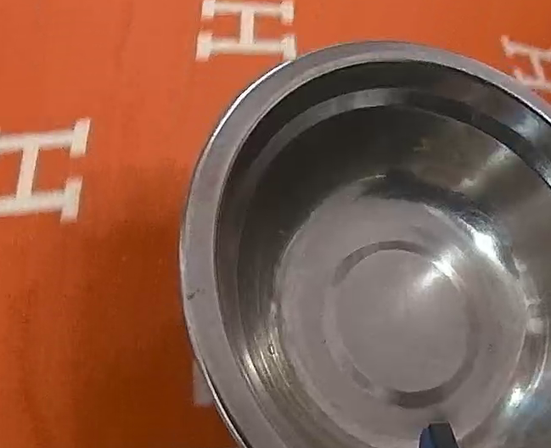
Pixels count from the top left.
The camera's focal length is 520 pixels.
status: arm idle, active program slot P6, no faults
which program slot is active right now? P6
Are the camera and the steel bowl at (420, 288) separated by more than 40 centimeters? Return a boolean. False
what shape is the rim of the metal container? round
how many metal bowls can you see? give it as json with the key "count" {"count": 1}
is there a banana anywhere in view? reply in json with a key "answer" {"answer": "no"}
